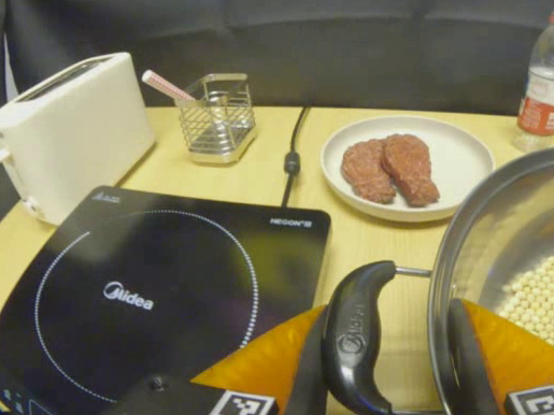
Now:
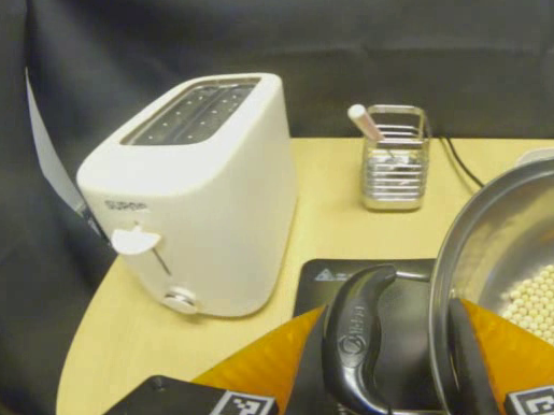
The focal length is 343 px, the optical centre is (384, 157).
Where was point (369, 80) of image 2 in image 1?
[235, 54]
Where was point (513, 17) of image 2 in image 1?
out of view
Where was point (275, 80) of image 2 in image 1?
[129, 56]
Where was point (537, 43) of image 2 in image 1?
[401, 9]
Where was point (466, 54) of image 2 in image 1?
[322, 25]
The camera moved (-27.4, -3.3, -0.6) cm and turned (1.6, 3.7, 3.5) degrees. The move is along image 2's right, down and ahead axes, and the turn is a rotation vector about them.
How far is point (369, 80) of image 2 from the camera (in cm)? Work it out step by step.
Match in image 1: (235, 54)
Lens distortion: too large to triangulate
Estimated depth ≈ 52.7 cm
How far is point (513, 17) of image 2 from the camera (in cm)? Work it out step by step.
Match in image 1: out of view, so can't triangulate
Estimated depth ≈ 47.4 cm
